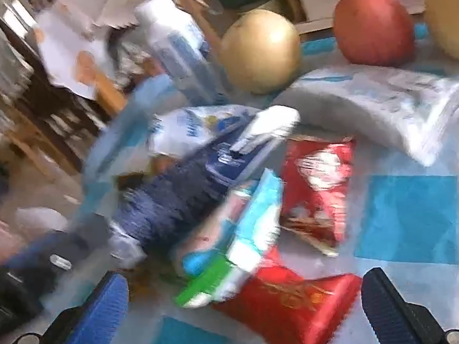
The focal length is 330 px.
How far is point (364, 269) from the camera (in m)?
0.157
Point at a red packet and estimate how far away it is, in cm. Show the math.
Pixel: (316, 167)
Edges: (310, 242), (320, 139)
Apparent size = √((320 − 310)² + (242 − 139)²) = 103 px
True size ≈ 6.2 cm
Distance from the camera = focal length × true size ÷ apparent size = 330 × 6.2 ÷ 103 = 19.9 cm
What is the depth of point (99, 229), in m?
0.159
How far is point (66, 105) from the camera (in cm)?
126.8
